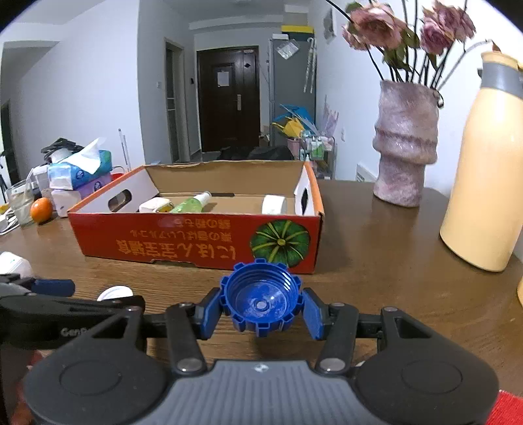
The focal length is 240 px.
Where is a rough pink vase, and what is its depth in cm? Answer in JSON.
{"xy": [405, 141], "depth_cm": 34.8}
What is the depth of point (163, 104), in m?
2.783
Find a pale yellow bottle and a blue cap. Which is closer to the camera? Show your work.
Pale yellow bottle: pixel (467, 225), depth: about 24.7 cm
Blue cap: pixel (262, 298), depth: about 14.6 cm
Depths: 14.6 < 24.7
Answer: blue cap
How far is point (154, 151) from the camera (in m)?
2.682
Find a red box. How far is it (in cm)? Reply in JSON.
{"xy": [224, 236], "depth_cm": 23.8}
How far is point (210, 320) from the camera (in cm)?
10.4
